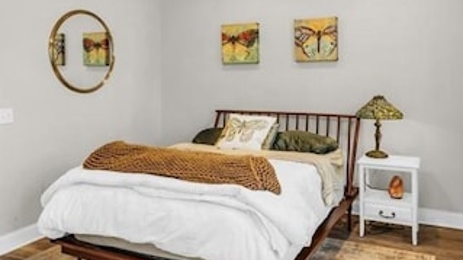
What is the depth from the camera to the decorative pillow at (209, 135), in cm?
441.6
